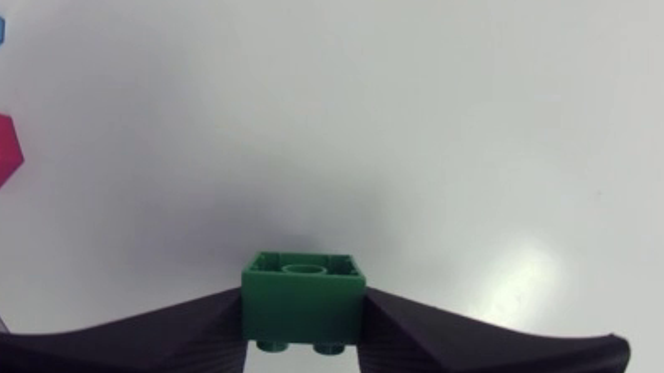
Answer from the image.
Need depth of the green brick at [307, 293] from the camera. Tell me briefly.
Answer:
Looks like 9 cm.
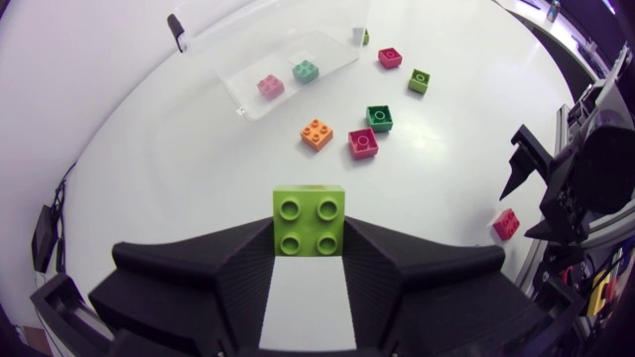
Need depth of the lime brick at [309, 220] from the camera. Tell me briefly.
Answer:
Looks like 10 cm.
